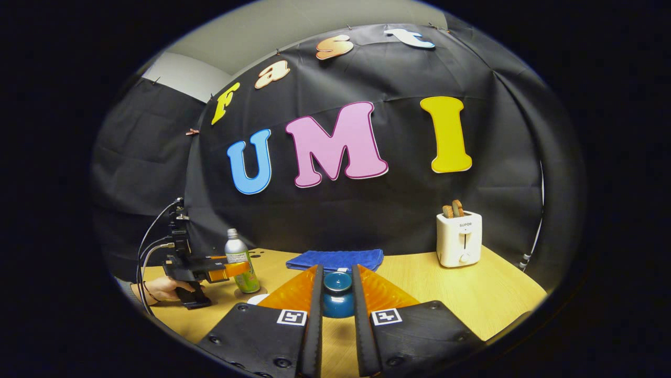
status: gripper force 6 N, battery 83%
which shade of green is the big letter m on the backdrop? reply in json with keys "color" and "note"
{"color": "pink", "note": "the big m isn't green, it's pink"}
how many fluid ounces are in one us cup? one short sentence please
there are 8 us fluid ounces in one us cup.
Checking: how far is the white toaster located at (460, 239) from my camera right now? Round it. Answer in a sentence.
It's roughly 35 centimeters from the lens.
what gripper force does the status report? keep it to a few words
6 N
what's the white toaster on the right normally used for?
it's used for toasting slices of bread.
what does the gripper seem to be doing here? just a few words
grasping a round blue object
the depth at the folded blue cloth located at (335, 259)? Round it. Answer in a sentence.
Its depth is about 64 centimeters.
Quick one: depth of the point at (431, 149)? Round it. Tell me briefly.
50 centimeters.
